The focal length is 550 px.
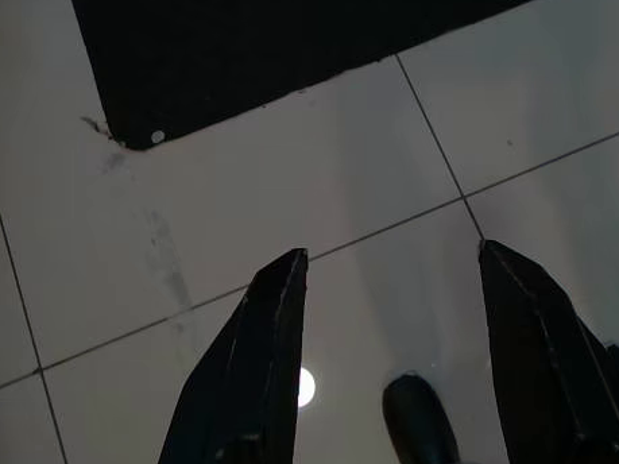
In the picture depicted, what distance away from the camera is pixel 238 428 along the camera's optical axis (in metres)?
0.071

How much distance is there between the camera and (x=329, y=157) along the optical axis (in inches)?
28.10

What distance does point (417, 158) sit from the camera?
701mm

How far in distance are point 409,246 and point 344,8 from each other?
0.344 metres

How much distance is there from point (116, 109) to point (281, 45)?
0.799ft

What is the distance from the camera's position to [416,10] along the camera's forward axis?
732 mm

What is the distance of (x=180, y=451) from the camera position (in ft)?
0.230

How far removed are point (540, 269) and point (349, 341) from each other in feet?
1.940

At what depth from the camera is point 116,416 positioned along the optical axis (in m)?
0.697

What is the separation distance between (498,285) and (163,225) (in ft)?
2.181

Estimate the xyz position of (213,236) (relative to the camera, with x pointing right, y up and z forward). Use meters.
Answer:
(-0.122, -0.005, 0.716)

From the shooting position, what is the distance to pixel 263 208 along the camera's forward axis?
2.340ft

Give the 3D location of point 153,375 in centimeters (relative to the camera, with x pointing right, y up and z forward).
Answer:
(-19.1, -17.6, 69.9)

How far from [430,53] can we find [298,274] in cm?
68.5

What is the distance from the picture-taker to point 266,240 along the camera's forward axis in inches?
27.81

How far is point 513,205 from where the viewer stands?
67.9cm

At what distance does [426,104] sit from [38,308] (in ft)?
1.872

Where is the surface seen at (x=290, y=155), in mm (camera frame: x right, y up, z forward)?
(-24, 101, 720)

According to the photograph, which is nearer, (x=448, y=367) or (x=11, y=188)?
(x=448, y=367)
